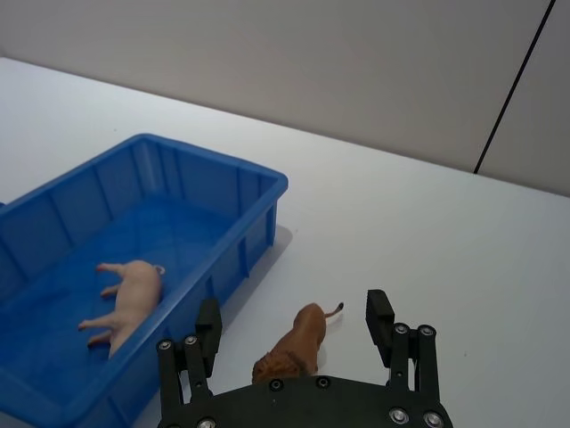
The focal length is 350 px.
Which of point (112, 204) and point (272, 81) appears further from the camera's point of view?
point (272, 81)

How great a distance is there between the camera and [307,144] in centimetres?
52.0

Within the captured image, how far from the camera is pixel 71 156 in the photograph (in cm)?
46.6

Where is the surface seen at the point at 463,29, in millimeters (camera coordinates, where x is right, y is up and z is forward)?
(207, 212, 398)

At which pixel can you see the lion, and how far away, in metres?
(298, 343), 0.213 metres

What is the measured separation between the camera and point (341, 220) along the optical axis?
0.388 metres

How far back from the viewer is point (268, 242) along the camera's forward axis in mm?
345

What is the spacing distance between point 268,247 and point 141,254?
4.78 inches

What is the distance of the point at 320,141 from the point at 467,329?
13.07 inches

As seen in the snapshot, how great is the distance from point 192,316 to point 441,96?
15.85 inches

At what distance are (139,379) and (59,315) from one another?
117 millimetres

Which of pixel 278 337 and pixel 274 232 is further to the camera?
pixel 274 232

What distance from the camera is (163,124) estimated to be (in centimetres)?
54.8

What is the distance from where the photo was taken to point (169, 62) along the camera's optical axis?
1.951ft

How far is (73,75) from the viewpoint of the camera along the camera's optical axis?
2.298 ft

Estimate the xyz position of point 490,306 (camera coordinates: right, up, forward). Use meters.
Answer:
(0.182, -0.080, 0.305)

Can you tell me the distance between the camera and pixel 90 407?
166 millimetres

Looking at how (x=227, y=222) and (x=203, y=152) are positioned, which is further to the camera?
(x=227, y=222)
